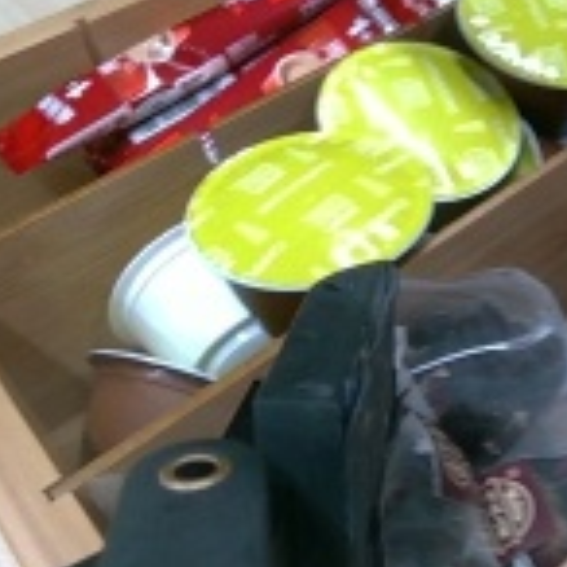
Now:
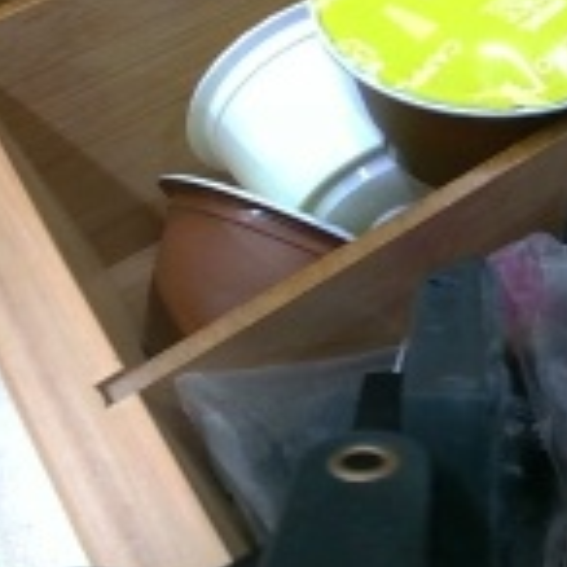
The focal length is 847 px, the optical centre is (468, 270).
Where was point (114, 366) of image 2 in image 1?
[55, 477]
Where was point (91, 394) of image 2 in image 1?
[39, 496]
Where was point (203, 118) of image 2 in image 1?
[121, 308]
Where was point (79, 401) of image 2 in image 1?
[31, 501]
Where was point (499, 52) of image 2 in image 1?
[310, 246]
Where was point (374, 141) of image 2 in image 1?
[245, 313]
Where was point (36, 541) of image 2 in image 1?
out of view
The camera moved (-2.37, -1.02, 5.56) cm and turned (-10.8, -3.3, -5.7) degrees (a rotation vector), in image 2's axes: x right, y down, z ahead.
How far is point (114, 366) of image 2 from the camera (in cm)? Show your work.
Match in image 1: (55, 477)
Lens distortion: small
Without the rotation = (55, 477) rotated by (10.8, 3.3, 5.7) degrees = (113, 273)
Parallax in y = 273 - 366 = -93 px
Pixels from centre = 273 - 270 = 3 px
Depth = (focal length * move down - pixels from centre * move ahead) / parallax = (847 * (-1.02) - 3 * 5.56) / (-93) = (-863.94 - 16.68) / (-93) = -880.62 / (-93) = 9.5 cm
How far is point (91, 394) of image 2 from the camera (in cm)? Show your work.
Match in image 1: (39, 496)
Lens distortion: small
Without the rotation = (39, 496) rotated by (10.8, 3.3, 5.7) degrees = (98, 289)
Parallax in y = 289 - 394 = -105 px
Pixels from centre = 289 - 270 = 19 px
Depth = (focal length * move down - pixels from centre * move ahead) / parallax = (847 * (-1.02) - 19 * 5.56) / (-105) = (-863.94 - 105.64) / (-105) = -969.58 / (-105) = 9.2 cm
